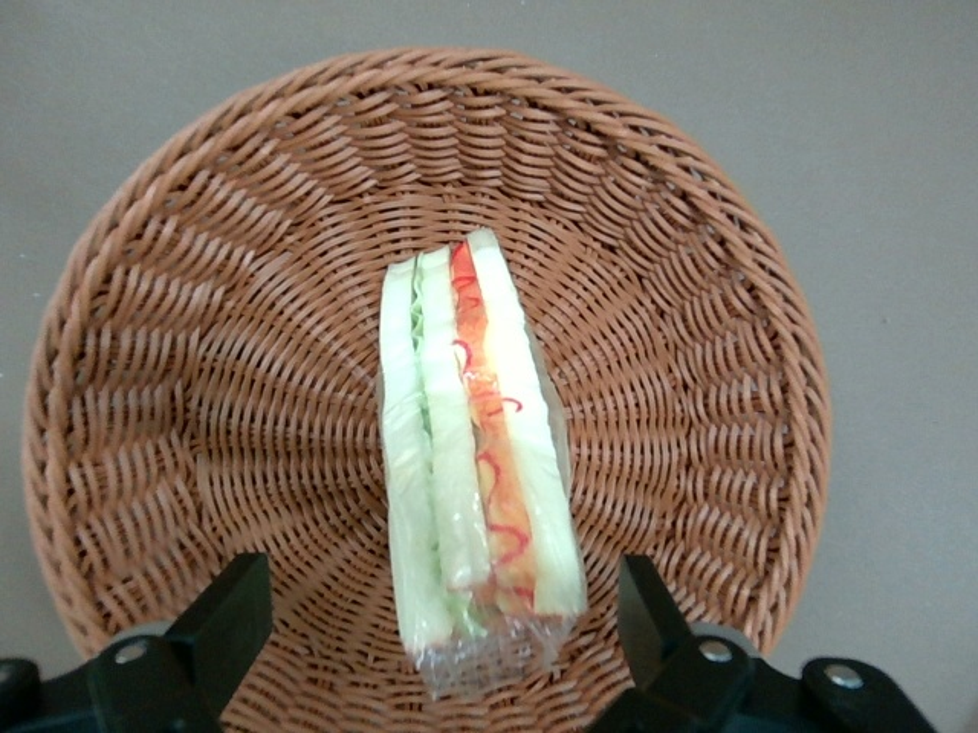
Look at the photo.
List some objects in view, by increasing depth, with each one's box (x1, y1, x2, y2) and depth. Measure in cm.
wrapped sandwich: [381, 229, 587, 695], 14.7 cm
brown wicker basket: [23, 49, 828, 731], 25.2 cm

